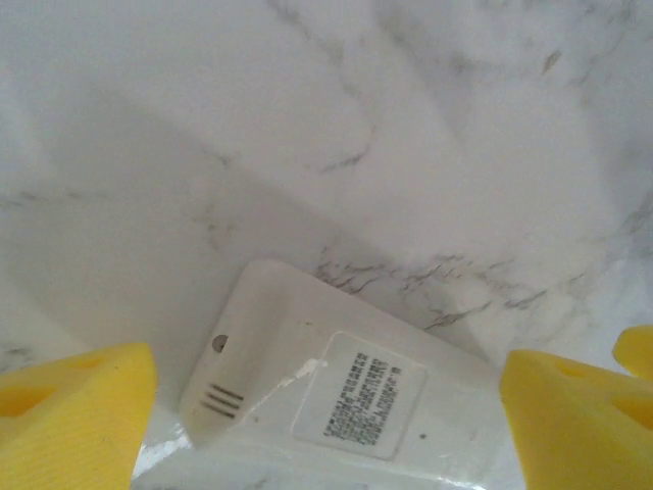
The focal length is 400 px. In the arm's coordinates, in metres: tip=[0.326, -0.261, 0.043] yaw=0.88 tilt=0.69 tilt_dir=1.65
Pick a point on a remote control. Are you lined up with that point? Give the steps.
Remote control: at (337, 387)
Where the gripper would land, going straight down: (299, 348)
Offset right in the picture ≈ 0.012 m
Offset up in the picture ≈ -0.013 m
Picture right, in the arm's axes = (cos(yaw), sin(yaw)) = (cos(0.88), sin(0.88)) = (0.637, 0.771)
Picture up, in the arm's axes = (-sin(yaw), cos(yaw)) = (-0.771, 0.637)
Move = offset right × picture right + offset up × picture up = 0.012 × (0.637, 0.771) + (-0.013) × (-0.771, 0.637) = (0.018, 0.001) m
Target = tip + move = (0.326, -0.261) + (0.018, 0.001) = (0.344, -0.260) m
Length of the move = √(0.018² + 0.001²) = 0.018 m
Lined up (within 0.02 m)? 0.018 < 0.02, so yes
